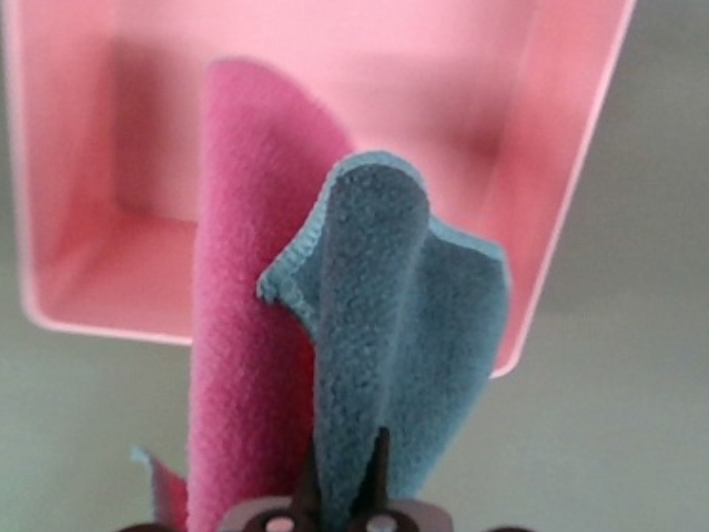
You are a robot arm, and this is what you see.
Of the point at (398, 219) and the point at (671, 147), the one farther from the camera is the point at (671, 147).
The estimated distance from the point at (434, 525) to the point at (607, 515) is 52.7 centimetres.
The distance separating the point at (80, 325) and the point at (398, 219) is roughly 25.7 centimetres.
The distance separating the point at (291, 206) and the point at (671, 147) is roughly 29.7 centimetres.
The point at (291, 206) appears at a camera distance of 21.0 centimetres.
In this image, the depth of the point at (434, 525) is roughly 12.8 centimetres.
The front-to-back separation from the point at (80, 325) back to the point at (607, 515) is 22.7 centimetres.
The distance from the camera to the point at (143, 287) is 39.8 centimetres.
